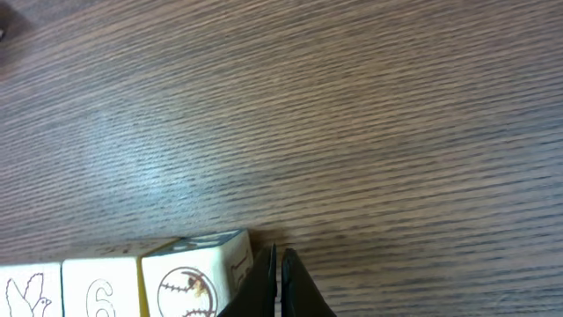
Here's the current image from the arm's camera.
* **measured depth of the surface at (249,256):** 0.112 m
* **pixel of the baseball:** (190,286)
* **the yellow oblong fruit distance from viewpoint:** Not found
* **distance from camera to the surface at (251,109):** 0.122 m
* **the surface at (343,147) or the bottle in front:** Bottle not visible
